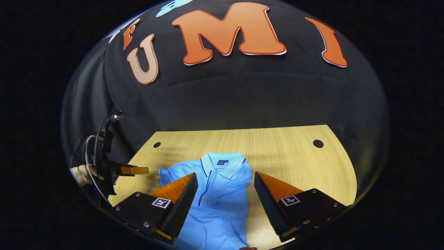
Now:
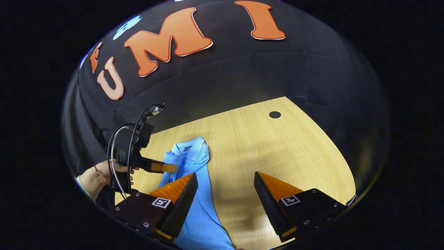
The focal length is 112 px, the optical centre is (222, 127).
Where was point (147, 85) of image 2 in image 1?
[191, 76]
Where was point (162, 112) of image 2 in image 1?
[199, 112]
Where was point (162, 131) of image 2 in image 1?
[190, 132]
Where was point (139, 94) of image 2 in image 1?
[176, 84]
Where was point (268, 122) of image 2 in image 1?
[312, 150]
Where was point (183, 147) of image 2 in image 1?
[217, 159]
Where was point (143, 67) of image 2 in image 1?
[191, 53]
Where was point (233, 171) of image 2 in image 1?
hidden
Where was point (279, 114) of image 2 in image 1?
[321, 144]
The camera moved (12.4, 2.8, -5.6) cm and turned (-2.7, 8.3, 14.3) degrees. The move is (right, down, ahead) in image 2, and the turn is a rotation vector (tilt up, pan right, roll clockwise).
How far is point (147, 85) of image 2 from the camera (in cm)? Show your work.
In image 1: (191, 76)
Lens distortion: too large to triangulate
Estimated depth ≈ 40.5 cm
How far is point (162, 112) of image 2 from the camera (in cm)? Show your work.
In image 1: (199, 112)
Lens distortion: too large to triangulate
Estimated depth ≈ 54.7 cm
